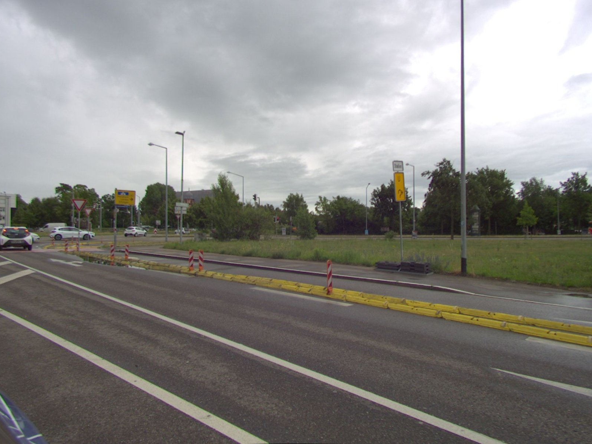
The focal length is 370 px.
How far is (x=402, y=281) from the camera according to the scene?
10004mm

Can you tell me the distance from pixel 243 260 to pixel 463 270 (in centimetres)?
918

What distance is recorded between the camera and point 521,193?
7584 centimetres

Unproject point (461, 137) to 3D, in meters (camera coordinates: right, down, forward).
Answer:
(4.88, -2.41, 10.86)

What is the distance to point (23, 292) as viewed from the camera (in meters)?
8.28

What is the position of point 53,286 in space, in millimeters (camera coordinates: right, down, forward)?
(-5926, 1529, 9045)

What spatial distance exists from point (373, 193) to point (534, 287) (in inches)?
2599

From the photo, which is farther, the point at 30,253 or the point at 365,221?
the point at 365,221

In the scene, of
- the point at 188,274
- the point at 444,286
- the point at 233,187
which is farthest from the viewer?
the point at 233,187

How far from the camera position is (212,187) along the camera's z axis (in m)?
33.5

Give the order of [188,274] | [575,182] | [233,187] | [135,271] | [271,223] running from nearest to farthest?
[188,274] < [135,271] < [233,187] < [271,223] < [575,182]

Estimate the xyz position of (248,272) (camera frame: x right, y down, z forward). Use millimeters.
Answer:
(-1691, 1740, 13054)

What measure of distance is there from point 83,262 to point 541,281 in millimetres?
16811

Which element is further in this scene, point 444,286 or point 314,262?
point 314,262

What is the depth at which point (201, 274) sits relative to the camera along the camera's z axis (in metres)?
11.7

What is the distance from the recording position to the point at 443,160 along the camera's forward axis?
161ft

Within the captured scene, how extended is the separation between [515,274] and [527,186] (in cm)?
7591

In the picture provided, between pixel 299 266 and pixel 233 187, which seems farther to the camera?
pixel 233 187

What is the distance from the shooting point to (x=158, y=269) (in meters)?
13.4

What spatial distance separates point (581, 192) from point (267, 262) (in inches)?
3340

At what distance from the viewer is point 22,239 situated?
23.4 metres

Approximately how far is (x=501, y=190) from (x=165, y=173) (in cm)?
6225

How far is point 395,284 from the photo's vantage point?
32.3ft
